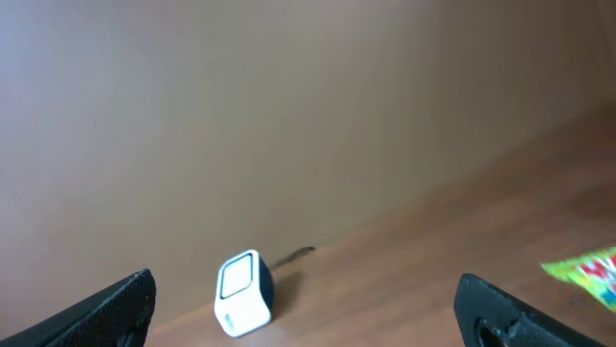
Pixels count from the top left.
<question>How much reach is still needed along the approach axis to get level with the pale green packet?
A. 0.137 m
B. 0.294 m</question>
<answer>A. 0.137 m</answer>
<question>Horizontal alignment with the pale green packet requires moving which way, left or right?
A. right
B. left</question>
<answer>A. right</answer>
